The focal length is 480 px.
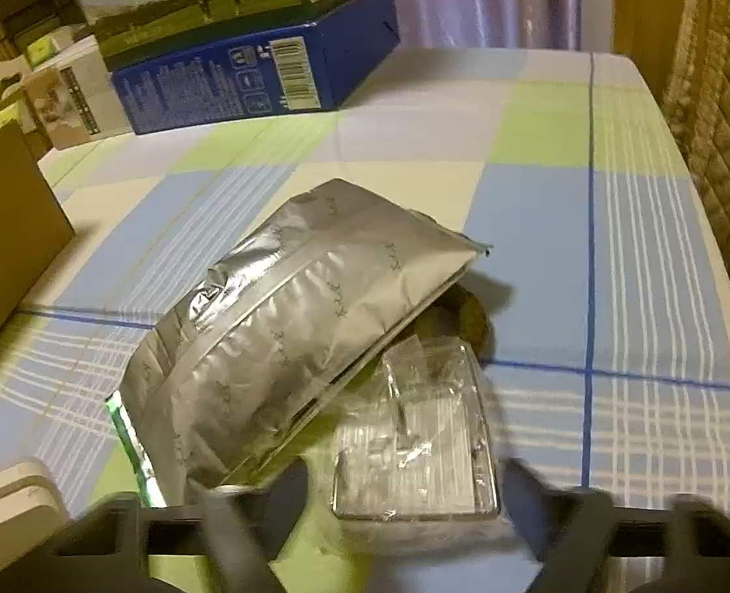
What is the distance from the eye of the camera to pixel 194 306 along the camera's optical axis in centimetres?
20.7

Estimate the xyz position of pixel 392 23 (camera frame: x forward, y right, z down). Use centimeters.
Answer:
(54.0, 2.8, -34.4)

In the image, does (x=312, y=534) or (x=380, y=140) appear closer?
(x=312, y=534)

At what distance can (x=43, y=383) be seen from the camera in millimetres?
268

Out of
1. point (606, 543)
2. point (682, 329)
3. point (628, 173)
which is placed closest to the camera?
point (606, 543)

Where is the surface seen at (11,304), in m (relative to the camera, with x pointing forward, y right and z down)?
(0.330, -0.299, -0.003)

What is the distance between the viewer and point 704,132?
42.1 cm

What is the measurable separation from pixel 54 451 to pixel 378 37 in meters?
0.512

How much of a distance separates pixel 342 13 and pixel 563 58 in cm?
24.7

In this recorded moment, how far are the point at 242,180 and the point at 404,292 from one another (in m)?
0.229

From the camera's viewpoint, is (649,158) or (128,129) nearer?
(649,158)

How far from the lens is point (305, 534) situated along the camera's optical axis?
176mm

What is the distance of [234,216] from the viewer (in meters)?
0.345

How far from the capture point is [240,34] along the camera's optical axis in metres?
0.408

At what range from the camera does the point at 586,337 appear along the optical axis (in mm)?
213

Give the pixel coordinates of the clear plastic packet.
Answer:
[415, 441]

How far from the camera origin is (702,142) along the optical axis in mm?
428

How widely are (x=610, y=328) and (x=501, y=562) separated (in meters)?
0.124
